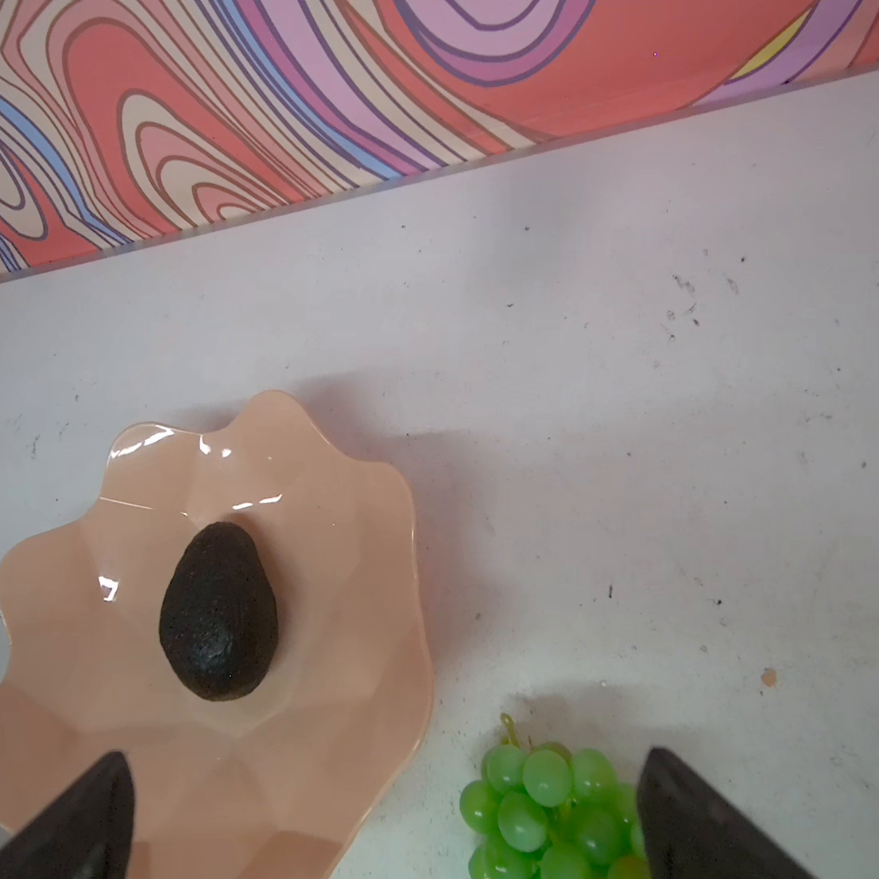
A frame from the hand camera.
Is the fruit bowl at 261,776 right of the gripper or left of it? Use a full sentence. The side of the gripper that the fruit bowl at 261,776 is on is the left.
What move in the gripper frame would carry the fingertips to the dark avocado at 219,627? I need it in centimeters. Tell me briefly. It's 7.9cm left, 10.0cm down and 14.9cm forward.
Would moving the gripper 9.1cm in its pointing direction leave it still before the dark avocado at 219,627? yes
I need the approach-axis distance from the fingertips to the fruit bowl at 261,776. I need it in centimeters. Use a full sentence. For the fingertips to be even with the fruit bowl at 261,776, the arm must advance 11.6cm.
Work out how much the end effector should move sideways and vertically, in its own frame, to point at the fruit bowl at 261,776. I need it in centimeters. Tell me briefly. It's 5.8cm left and 16.3cm down in the gripper's frame.
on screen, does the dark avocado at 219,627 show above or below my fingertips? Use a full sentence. The dark avocado at 219,627 appears above the fingertips in the image.
